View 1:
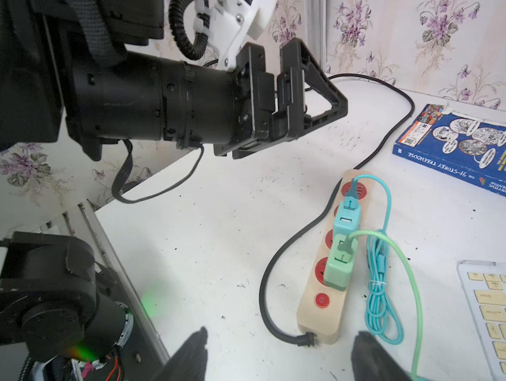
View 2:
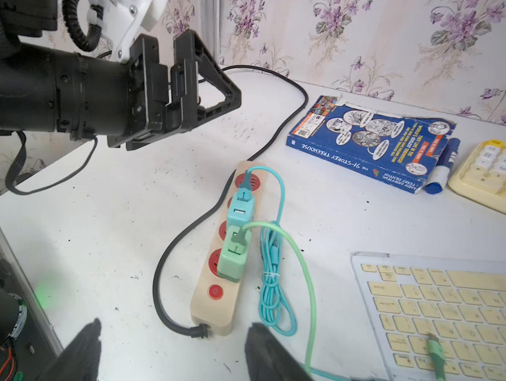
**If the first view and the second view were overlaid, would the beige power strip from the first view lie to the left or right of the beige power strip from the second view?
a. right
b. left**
a

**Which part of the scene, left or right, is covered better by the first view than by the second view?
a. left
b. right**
a

